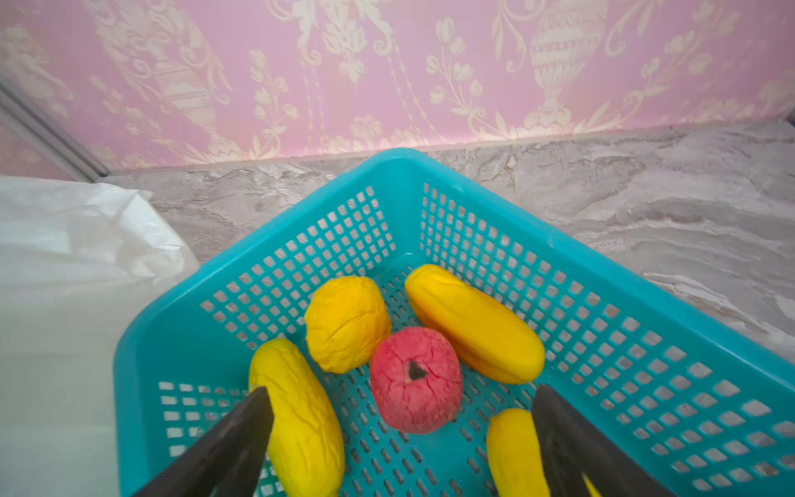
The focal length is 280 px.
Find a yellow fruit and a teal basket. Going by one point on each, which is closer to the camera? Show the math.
Yellow fruit: pixel (346, 318), depth ≈ 22.9 cm
Teal basket: pixel (685, 394), depth ≈ 15.3 cm
Comparison: 15.3 < 22.9
Closer to the camera: teal basket
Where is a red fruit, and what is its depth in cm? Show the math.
Position in the image: (415, 366)
Edges: (370, 380), (462, 380)
Size in the image = 462 - 370 = 92 px
Actual size ≈ 6.7 cm
Distance = focal length × actual size / size in the image = 280 × 6.7 / 92 = 20.4 cm
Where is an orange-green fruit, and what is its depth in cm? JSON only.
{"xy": [495, 342], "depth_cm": 21.1}
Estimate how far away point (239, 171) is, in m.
0.507
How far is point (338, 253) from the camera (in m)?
0.285
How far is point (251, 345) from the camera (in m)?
0.255
